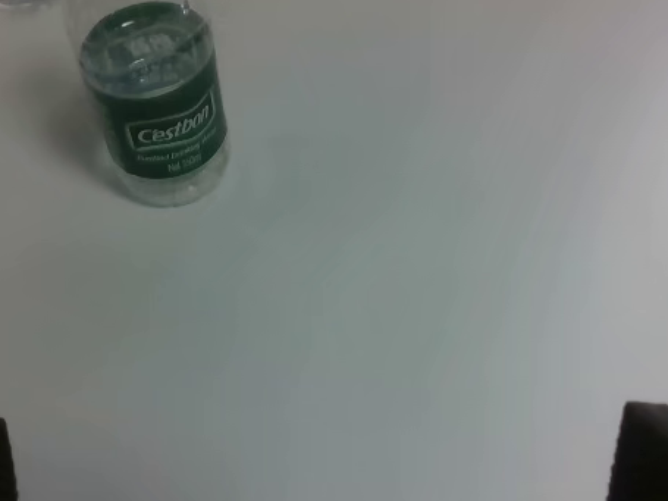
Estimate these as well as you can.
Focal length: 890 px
| the spot at (602, 482) camera depth (millimetres) | 343 |
| range the spot at (602, 482) to the spot at (147, 470) (millimetres) | 172 |
| the spot at (341, 293) depth value (millimetres) | 393 |
| the spot at (511, 322) depth (from camera) (millimetres) | 387 |
| more distant: the spot at (404, 60) or the spot at (564, 429) | spot at (404, 60) |
| distance from camera to the spot at (147, 470) (millimetres) | 337 |
| real distance the spot at (511, 322) to the spot at (341, 293) (millimetres) | 74 |
| measured distance the spot at (404, 60) to the spot at (564, 429) (millimetres) | 225 |
